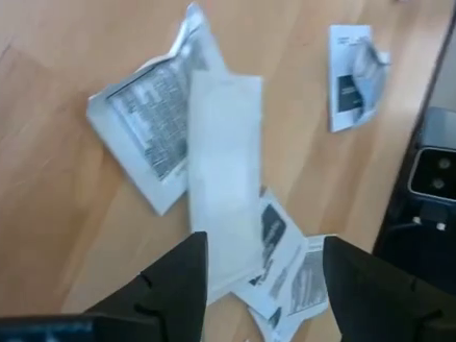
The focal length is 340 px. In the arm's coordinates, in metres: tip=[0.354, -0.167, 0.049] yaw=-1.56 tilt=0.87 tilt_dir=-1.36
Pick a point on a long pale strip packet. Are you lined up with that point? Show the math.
Long pale strip packet: at (223, 171)
Where the gripper would land if it went straight down: (198, 228)
Error right in the picture ≈ 0.013 m
Error up in the picture ≈ 0.021 m
Picture right, in the arm's axes = (cos(yaw), sin(yaw)) = (cos(-1.56), sin(-1.56)) = (0.011, -1.000)
Picture up, in the arm's axes = (-sin(yaw), cos(yaw)) = (1.000, 0.011)
Move = error right × picture right + error up × picture up = 0.013 × (0.011, -1.000) + 0.021 × (1.000, 0.011) = (0.021, -0.013) m
New position = tip + move = (0.354, -0.167) + (0.021, -0.013) = (0.375, -0.180) m
Distance to move = √(0.021² + (-0.013)²) = 0.025 m
Lined up (within 0.02 m)? 0.025 ≥ 0.02, so no
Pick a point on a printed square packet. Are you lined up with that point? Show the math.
Printed square packet: at (145, 124)
Where the gripper would land if it went straight down: (198, 228)
Error right in the picture ≈ -0.022 m
Error up in the picture ≈ 0.039 m
Picture right, in the arm's axes = (cos(yaw), sin(yaw)) = (cos(-1.56), sin(-1.56)) = (0.011, -1.000)
Picture up, in the arm's axes = (-sin(yaw), cos(yaw)) = (1.000, 0.011)
Move = error right × picture right + error up × picture up = -0.022 × (0.011, -1.000) + 0.039 × (1.000, 0.011) = (0.039, 0.022) m
New position = tip + move = (0.354, -0.167) + (0.039, 0.022) = (0.393, -0.145) m
Distance to move = √(0.039² + 0.022²) = 0.045 m
Lined up (within 0.02 m)? 0.045 ≥ 0.02, so no
